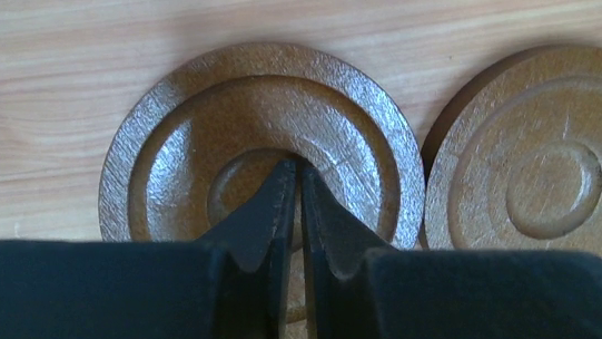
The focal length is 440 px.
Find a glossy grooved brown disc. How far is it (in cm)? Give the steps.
Position in the image: (193, 152)
Edges: (114, 139), (417, 148)
Apparent size = √((417 - 114)² + (148 - 139)²) = 303 px
Actual size ≈ 10.0 cm
Depth = focal length × actual size / apparent size = 440 × 10.0 / 303 = 14.5 cm
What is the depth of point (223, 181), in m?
0.15
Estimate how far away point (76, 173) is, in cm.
14.6
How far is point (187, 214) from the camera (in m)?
0.15
